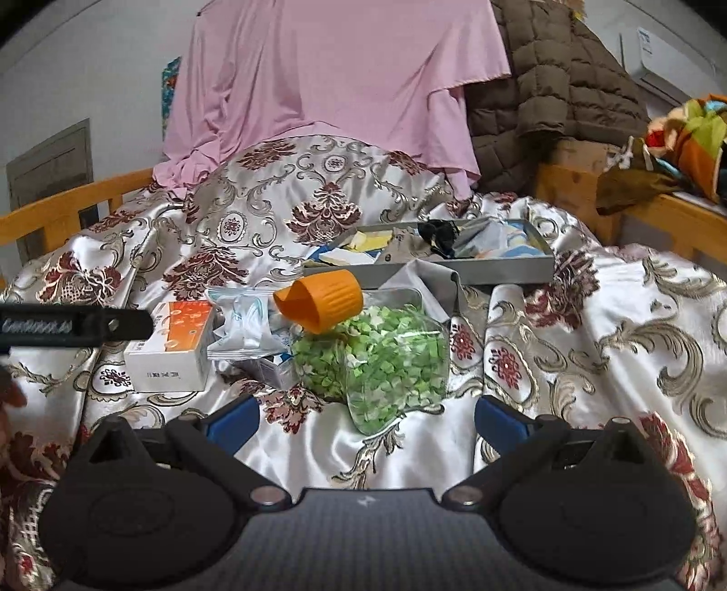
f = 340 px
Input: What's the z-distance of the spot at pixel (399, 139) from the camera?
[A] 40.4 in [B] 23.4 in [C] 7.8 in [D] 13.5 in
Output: A
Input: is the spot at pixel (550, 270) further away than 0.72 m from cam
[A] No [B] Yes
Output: A
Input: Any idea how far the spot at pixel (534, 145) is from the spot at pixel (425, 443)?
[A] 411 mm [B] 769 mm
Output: B
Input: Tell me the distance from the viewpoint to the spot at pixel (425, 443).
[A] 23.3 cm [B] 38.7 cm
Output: A
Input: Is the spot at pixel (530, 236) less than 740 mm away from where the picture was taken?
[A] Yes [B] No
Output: A
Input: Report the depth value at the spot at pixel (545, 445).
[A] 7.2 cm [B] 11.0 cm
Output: A
